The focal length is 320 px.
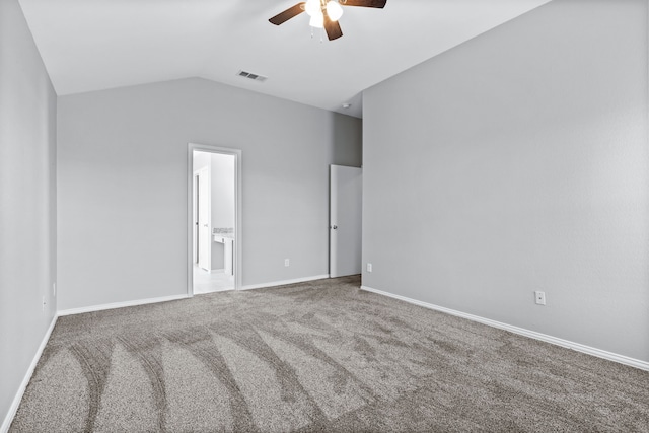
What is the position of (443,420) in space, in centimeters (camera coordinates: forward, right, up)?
(169, 62, -107)

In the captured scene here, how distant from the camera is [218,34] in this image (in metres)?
3.11

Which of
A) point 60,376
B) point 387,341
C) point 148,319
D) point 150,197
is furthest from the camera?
point 150,197

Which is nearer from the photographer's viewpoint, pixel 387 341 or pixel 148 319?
pixel 387 341

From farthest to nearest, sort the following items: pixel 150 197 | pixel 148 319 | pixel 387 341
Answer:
pixel 150 197, pixel 148 319, pixel 387 341

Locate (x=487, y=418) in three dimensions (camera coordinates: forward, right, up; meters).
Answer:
(1.71, 0.86, -1.07)

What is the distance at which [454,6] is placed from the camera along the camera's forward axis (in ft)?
9.05

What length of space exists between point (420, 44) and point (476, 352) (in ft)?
9.73

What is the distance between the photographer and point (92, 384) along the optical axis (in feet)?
6.69

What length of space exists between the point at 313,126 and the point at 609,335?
173 inches

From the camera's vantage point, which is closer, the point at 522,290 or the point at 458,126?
the point at 522,290

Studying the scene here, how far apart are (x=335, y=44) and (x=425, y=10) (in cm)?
92

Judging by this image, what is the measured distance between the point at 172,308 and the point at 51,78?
259 centimetres

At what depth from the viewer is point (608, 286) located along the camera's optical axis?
240 cm

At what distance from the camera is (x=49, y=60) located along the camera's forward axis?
2.74 metres

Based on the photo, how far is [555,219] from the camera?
2.67 m

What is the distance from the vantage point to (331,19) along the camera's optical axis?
7.98 feet

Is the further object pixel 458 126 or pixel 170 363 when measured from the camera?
pixel 458 126

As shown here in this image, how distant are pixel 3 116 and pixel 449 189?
140 inches

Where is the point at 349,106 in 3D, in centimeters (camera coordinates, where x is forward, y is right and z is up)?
(523, 40, 177)

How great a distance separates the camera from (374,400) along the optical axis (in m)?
1.87

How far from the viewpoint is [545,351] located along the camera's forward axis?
2535 mm

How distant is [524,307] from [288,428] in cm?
234
